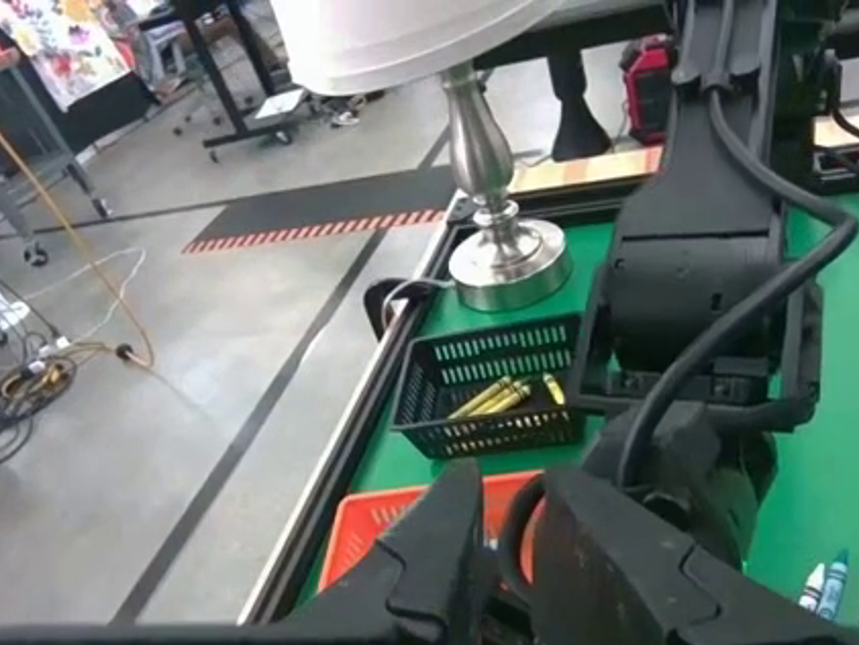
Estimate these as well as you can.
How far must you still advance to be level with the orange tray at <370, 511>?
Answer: 29.8 centimetres
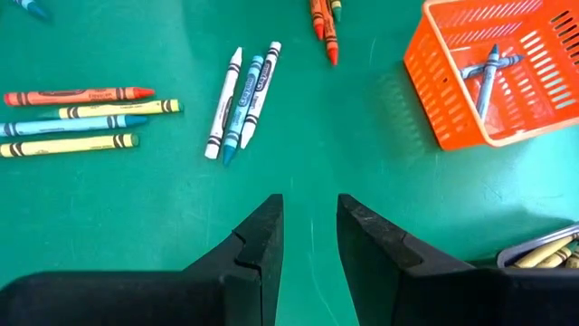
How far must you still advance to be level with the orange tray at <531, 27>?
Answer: 19.8 centimetres
